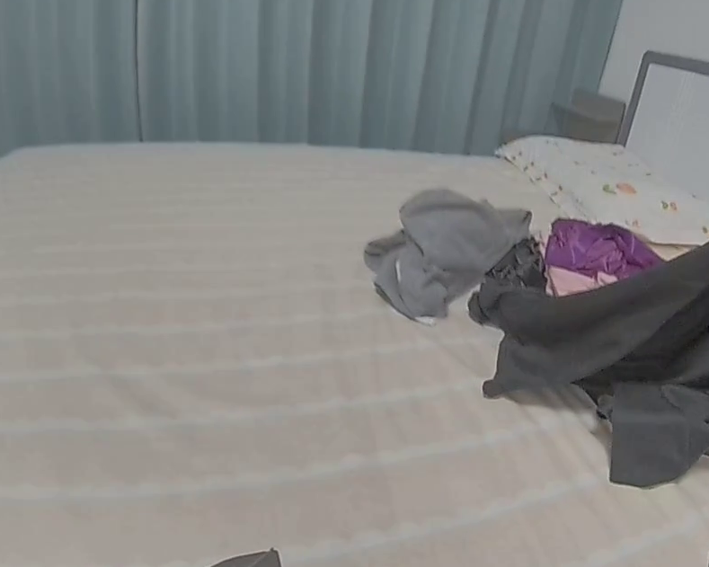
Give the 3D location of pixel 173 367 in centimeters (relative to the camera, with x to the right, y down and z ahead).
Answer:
(-19.5, 8.5, 49.9)

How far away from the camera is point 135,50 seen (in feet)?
4.98

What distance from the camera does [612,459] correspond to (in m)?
0.36

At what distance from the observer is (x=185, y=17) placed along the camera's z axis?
148.0cm

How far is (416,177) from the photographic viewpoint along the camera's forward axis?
1.17 meters

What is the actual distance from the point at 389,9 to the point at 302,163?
723 millimetres

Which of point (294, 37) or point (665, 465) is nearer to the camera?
point (665, 465)

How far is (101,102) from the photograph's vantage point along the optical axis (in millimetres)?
1581

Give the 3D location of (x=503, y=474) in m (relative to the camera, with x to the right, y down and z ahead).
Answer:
(0.125, 0.169, 0.373)

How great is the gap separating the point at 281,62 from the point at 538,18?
0.94 m

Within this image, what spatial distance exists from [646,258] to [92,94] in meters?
1.78

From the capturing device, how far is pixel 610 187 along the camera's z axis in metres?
0.92

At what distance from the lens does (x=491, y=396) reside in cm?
46.2

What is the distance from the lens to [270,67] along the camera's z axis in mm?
1581

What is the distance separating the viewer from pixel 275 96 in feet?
5.35

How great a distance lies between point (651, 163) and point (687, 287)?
1.19 metres

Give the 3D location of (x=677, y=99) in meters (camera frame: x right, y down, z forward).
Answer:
(0.916, -0.585, 1.118)

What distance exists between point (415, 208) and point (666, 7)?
4.410ft

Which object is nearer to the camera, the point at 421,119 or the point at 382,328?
the point at 382,328

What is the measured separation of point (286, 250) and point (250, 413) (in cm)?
35.6

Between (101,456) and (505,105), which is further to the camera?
(505,105)

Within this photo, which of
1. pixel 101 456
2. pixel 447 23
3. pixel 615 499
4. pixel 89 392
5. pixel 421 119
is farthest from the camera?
pixel 421 119

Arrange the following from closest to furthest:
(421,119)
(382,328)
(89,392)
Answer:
(89,392)
(382,328)
(421,119)
